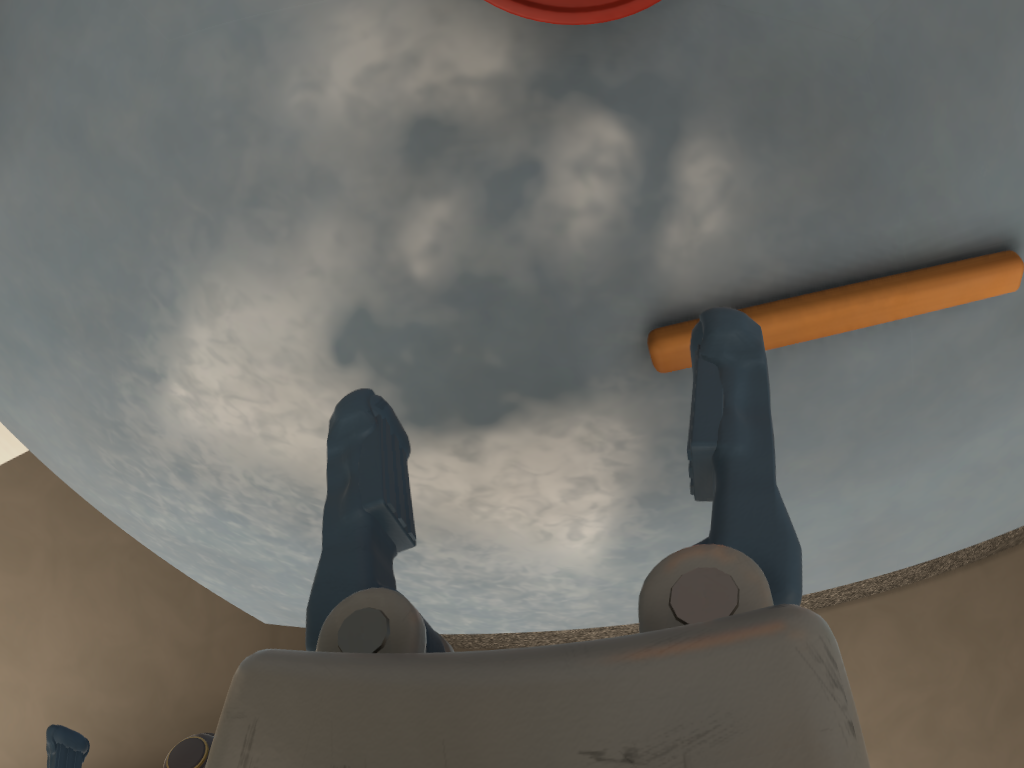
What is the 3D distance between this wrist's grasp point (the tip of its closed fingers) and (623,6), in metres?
0.141

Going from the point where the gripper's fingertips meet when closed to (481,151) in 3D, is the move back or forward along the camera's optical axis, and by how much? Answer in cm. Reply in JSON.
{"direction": "forward", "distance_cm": 12.9}

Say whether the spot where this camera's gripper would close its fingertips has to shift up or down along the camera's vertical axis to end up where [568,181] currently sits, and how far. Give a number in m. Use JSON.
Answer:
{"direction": "up", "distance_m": 0.110}

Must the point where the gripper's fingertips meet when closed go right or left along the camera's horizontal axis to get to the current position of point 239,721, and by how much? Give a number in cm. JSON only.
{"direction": "left", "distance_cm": 3.9}

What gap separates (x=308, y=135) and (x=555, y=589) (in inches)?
23.58

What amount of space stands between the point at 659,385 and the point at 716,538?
1.002 feet

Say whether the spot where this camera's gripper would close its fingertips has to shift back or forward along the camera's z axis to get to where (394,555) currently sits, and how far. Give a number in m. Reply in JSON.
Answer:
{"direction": "back", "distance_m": 0.023}

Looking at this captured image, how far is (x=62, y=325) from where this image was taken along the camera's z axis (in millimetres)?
367

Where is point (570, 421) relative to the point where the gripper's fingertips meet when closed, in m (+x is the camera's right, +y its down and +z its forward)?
(0.039, 0.030, 0.275)

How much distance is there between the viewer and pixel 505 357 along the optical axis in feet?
1.168

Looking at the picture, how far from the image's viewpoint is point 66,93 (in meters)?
0.211

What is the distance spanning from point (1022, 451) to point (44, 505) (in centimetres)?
336.1

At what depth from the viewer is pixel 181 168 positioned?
0.260m

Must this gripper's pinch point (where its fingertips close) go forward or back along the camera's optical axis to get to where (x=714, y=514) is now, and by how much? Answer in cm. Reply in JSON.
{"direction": "back", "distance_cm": 5.1}

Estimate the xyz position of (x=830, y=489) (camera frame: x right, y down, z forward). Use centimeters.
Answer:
(32.7, 10.8, 44.5)

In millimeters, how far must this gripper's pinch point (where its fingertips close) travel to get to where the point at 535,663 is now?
83

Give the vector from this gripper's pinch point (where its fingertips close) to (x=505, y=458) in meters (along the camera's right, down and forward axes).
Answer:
(-0.012, 0.065, 0.317)

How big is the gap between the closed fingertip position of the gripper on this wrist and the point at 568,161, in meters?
0.177

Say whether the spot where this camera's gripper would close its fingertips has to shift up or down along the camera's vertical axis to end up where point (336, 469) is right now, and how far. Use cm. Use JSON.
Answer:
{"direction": "down", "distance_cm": 1.9}

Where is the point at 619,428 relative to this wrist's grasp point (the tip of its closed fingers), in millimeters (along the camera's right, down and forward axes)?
(79, 36, 277)
